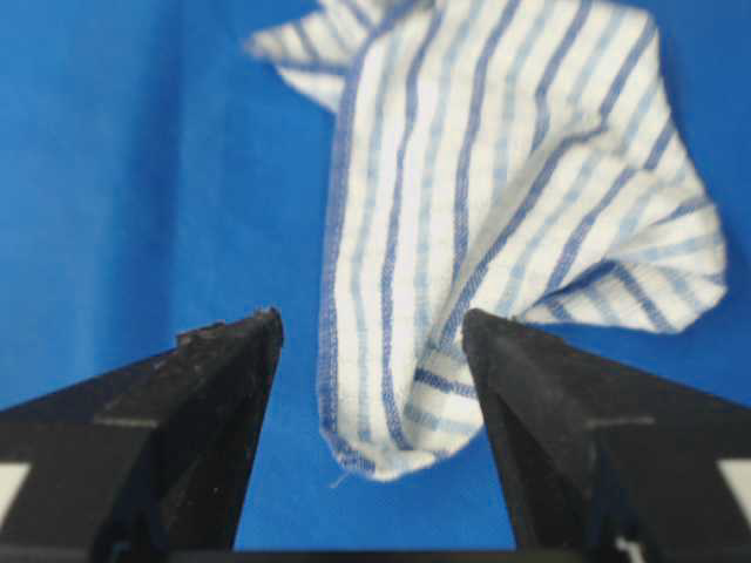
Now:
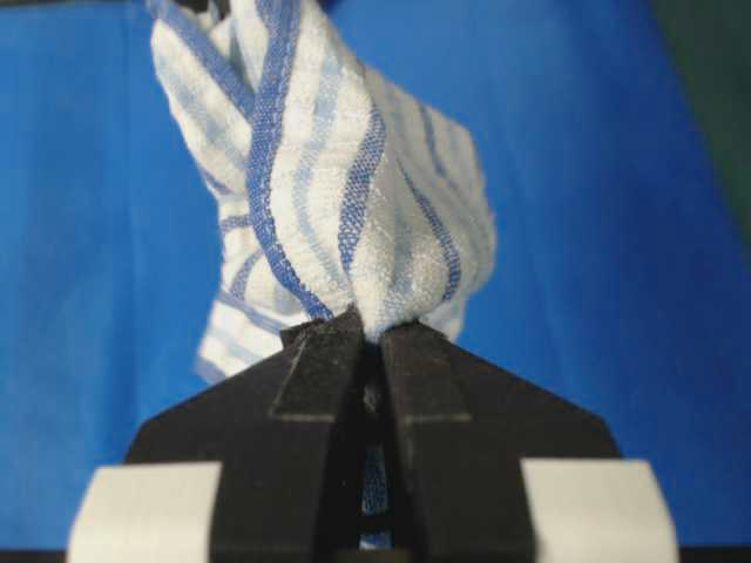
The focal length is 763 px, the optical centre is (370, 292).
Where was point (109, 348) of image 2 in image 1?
[144, 46]
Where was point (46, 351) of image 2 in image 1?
[53, 45]
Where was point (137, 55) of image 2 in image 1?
out of view
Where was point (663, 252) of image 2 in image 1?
out of view
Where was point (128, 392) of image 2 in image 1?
[168, 107]
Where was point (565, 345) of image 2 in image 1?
out of view
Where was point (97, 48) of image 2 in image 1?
out of view
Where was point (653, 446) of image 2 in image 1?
out of view
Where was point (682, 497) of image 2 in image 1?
out of view
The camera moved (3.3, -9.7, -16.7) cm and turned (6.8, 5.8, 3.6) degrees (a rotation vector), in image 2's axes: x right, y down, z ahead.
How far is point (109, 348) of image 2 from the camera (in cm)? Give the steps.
Same point in image 1: (144, 46)
Lens distortion: small
Corrected for the turn = (144, 46) rotated by (-6.8, -5.8, -3.6) degrees = (53, 153)
Disparity in y = 153 − 348 = -195 px
Pixels from centre = 153 − 292 = -139 px
Depth = (focal length × move down − pixels from centre × move ahead) / disparity = (763 × (-9.7) − (-139) × (-16.7)) / (-195) = (-7401.1 − 2321.3) / (-195) = -9722.4 / (-195) = 49.9 cm
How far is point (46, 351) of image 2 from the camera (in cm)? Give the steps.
Same point in image 1: (53, 45)
Lens distortion: small
Corrected for the turn = (53, 45) rotated by (-6.8, -5.8, -3.6) degrees = (-43, 155)
Disparity in y = 155 − 351 = -196 px
Pixels from centre = 155 − 292 = -137 px
Depth = (focal length × move down − pixels from centre × move ahead) / disparity = (763 × (-9.7) − (-137) × (-16.7)) / (-196) = (-7401.1 − 2287.9) / (-196) = -9689 / (-196) = 49.4 cm
